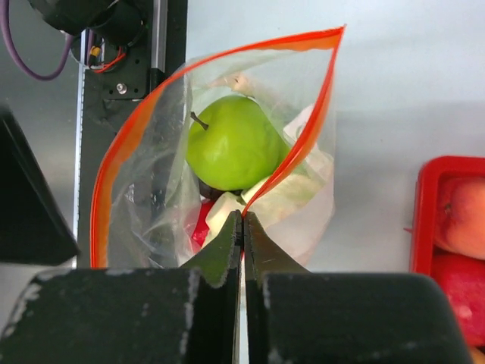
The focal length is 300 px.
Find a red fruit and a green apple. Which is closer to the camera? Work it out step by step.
Red fruit: at (458, 274), depth ~ 26.0 cm
Green apple: at (236, 148), depth ~ 22.7 cm
Depths: 22.7 < 26.0
Answer: green apple
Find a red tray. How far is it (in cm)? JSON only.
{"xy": [442, 168], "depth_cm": 25.6}
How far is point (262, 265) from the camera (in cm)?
8.2
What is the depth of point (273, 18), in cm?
37.2
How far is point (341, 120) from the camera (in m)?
0.350
